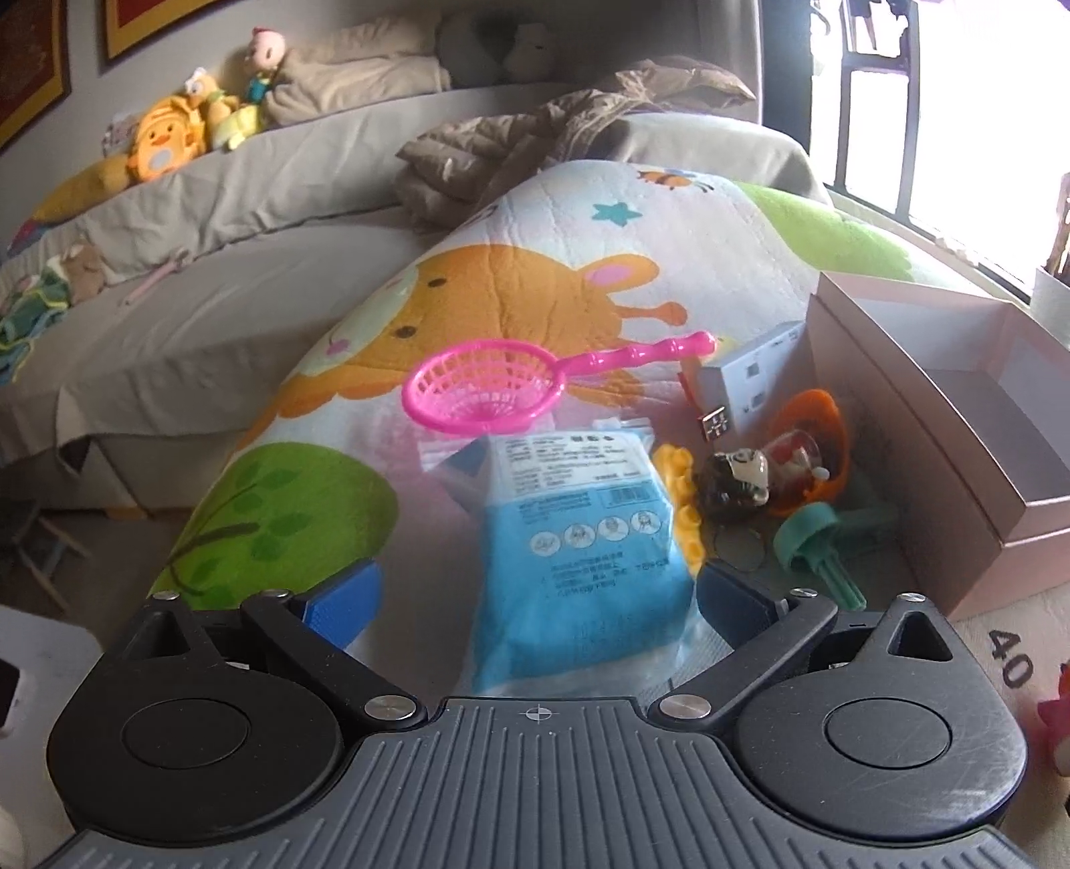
Going by the photo, to move the blue packet to where the teal toy at pixel <813, 542> is, would you go right or left? Return JSON. -> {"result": "right"}
To get the blue packet over to the orange toy at pixel <810, 448>, would it have to go right or left in the image? Return JSON. -> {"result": "right"}
compared to the white carton at pixel <750, 375>, is the blue packet closer to or farther from the camera? Return JSON. -> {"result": "closer"}
